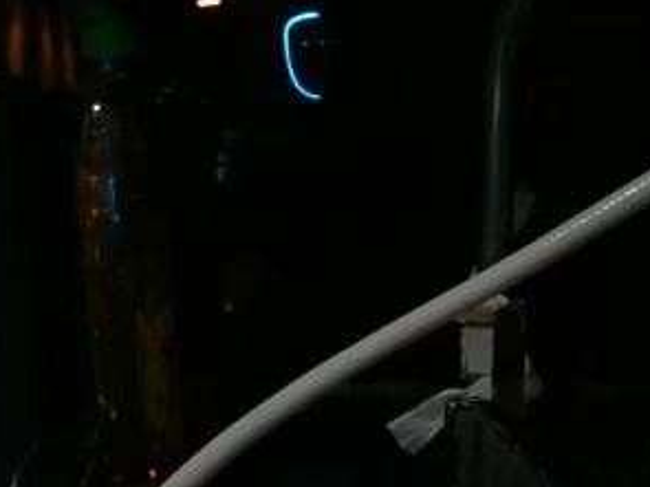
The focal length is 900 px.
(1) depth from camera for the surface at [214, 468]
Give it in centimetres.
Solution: 34.4 cm.
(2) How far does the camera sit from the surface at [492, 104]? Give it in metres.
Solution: 0.440 m.
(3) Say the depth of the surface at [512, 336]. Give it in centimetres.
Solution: 42.2 cm.
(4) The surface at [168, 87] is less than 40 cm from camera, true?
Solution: No.
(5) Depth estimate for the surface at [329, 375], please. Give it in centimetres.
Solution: 35.7 cm.
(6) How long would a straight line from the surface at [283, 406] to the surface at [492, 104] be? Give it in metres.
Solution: 0.184 m.
